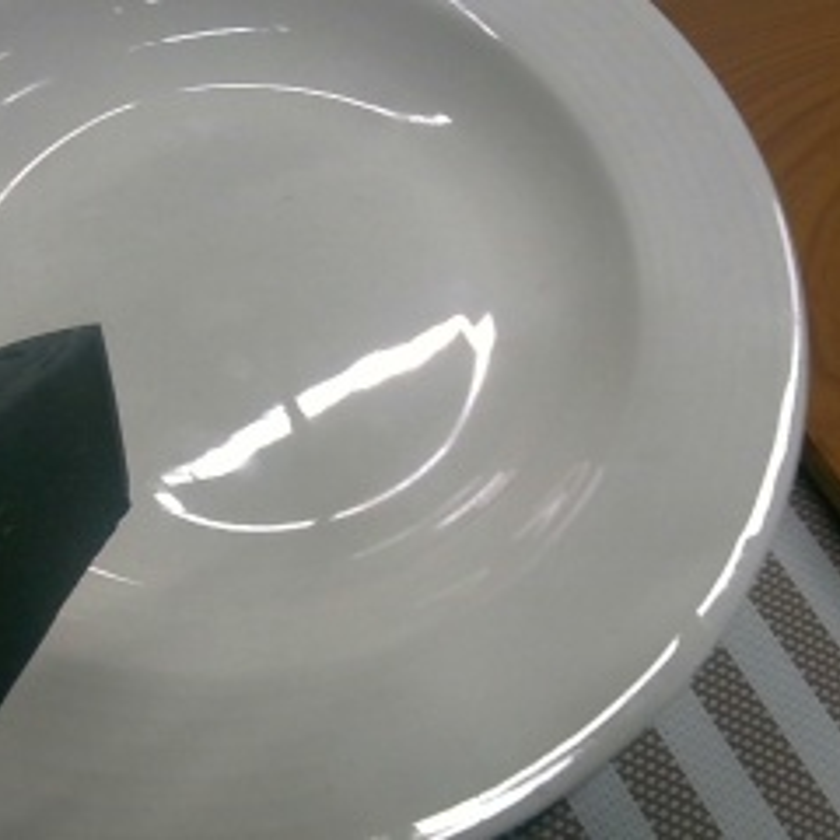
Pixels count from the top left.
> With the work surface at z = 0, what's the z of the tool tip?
53 millimetres.
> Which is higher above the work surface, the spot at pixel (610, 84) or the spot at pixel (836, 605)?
The spot at pixel (610, 84).
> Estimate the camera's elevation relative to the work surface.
151 millimetres.
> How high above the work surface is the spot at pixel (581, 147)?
21 millimetres.
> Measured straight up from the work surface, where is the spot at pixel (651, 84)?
28 millimetres.
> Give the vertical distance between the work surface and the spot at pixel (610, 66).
27 millimetres.
